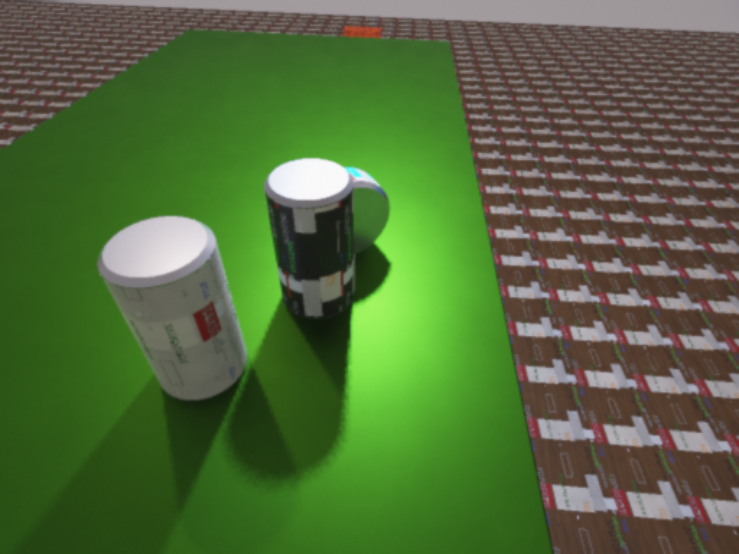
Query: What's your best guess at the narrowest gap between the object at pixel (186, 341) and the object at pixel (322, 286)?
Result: ~49 mm.
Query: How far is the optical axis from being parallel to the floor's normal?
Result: ~47 deg.
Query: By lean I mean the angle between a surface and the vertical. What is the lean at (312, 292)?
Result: ~0 deg.
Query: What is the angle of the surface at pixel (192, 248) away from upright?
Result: ~89 deg.
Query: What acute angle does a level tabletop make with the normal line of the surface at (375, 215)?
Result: ~0 deg.
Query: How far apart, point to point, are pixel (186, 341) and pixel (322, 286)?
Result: ~114 mm.
